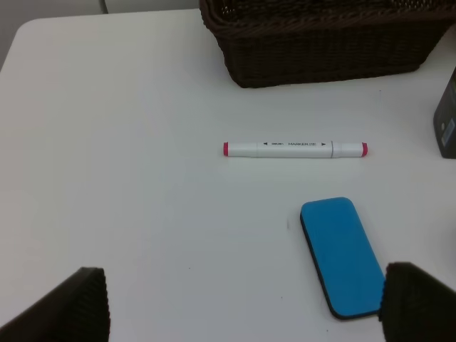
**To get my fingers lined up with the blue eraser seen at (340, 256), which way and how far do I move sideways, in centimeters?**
9.0 to the right

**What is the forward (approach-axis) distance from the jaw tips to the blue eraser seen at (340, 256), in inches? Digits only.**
8.3

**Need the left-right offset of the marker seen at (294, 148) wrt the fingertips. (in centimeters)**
6.4 to the right

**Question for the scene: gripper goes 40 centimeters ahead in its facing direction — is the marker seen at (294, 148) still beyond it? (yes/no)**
no

